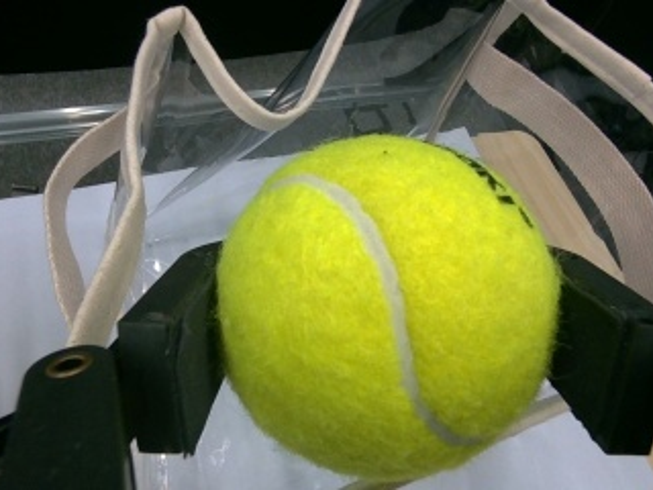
Q1. Need depth of the ball @ (388,307) from the camera.
A1. 64 millimetres

Q2. Answer this for the image: the spot at (478,466) closer to the camera than the spot at (562,58)?
A2. no

Q3. The spot at (478,466) is how far from the ball @ (388,307)?
A3. 292 millimetres

Q4. Is the spot at (217,325) less than 65 millimetres away from where the picture was taken?
A4. no

Q5. closer to camera: the spot at (274,290) or the spot at (7,380)?
A5. the spot at (274,290)

Q6. Depth order question: does the spot at (592,380) come after the spot at (49,174) going away from the camera?
A6. no

Q7. Compute the norm of the vector from the spot at (7,380) to the spot at (274,290).
A7. 304 millimetres

